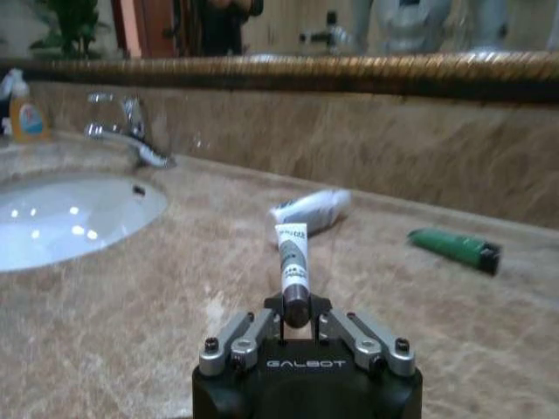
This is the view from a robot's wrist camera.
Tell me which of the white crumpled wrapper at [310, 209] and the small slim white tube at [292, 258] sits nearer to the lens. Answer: The small slim white tube.
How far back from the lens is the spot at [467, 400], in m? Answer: 0.209m.
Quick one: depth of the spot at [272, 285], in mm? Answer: 308mm.
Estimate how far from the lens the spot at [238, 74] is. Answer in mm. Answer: 575mm.
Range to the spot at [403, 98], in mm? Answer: 452mm.
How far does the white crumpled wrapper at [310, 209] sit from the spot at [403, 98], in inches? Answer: 8.5in.
